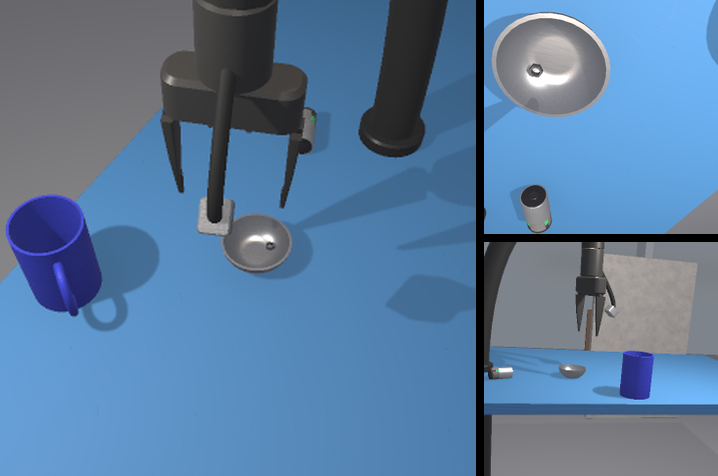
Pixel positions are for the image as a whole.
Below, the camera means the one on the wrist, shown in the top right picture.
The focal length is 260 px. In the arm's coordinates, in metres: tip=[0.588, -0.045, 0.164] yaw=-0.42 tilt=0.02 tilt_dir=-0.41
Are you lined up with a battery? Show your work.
Battery: pixel (536, 208)
Spot straight below the gripper: (586, 31)
Offset right in the image ≈ -0.053 m
Offset up in the image ≈ -0.209 m
Image right, in the arm's axes = (cos(yaw), sin(yaw)) = (cos(-0.42), sin(-0.42)) = (0.913, -0.408)
Image up, in the arm's axes = (-sin(yaw), cos(yaw)) = (0.408, 0.913)
Move = offset right * image right + offset up * image up = -0.053 * (0.913, -0.408) + (-0.209) * (0.408, 0.913) = (-0.134, -0.169) m
Goal = tip + move = (0.588, -0.045) + (-0.134, -0.169) = (0.454, -0.214) m
Length of the move = sqrt((-0.134)^2 + (-0.169)^2) = 0.216 m
Lined up (within 0.02 m)? 0.216 >= 0.02, so no
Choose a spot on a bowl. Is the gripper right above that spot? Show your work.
Bowl: pixel (559, 60)
Spot straight below the gripper: (586, 31)
Offset right in the image ≈ -0.022 m
Offset up in the image ≈ -0.033 m
Image right, in the arm's axes = (cos(yaw), sin(yaw)) = (cos(-0.42), sin(-0.42)) = (0.913, -0.408)
Image up, in the arm's axes = (-sin(yaw), cos(yaw)) = (0.408, 0.913)
Move = offset right * image right + offset up * image up = -0.022 * (0.913, -0.408) + (-0.033) * (0.408, 0.913) = (-0.034, -0.021) m
Goal = tip + move = (0.588, -0.045) + (-0.034, -0.021) = (0.554, -0.066) m
Length of the move = sqrt((-0.034)^2 + (-0.021)^2) = 0.040 m
Lined up (within 0.02 m)? 0.040 >= 0.02, so no
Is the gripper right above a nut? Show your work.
Nut: pixel (535, 73)
Spot straight below the gripper: (586, 31)
Offset right in the image ≈ -0.041 m
Offset up in the image ≈ -0.043 m
Image right, in the arm's axes = (cos(yaw), sin(yaw)) = (cos(-0.42), sin(-0.42)) = (0.913, -0.408)
Image up, in the arm's axes = (-sin(yaw), cos(yaw)) = (0.408, 0.913)
Move = offset right * image right + offset up * image up = -0.041 * (0.913, -0.408) + (-0.043) * (0.408, 0.913) = (-0.055, -0.023) m
Goal = tip + move = (0.588, -0.045) + (-0.055, -0.023) = (0.533, -0.068) m
Length of the move = sqrt((-0.055)^2 + (-0.023)^2) = 0.060 m
Lined up (within 0.02 m)? 0.060 >= 0.02, so no
